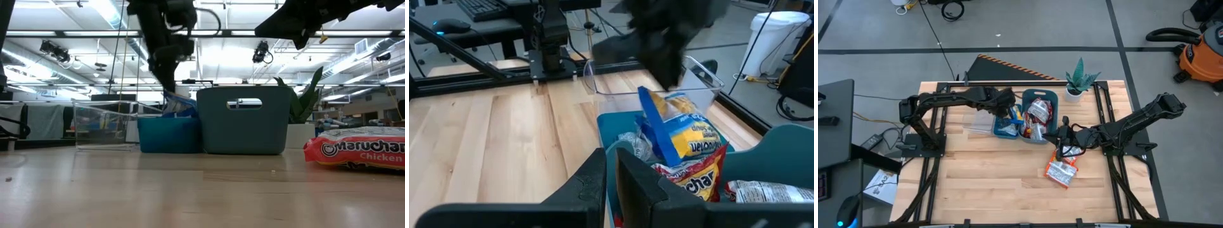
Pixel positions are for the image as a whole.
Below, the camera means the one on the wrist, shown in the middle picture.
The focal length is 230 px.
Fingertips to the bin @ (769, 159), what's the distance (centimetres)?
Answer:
The gap is 29.4 cm.
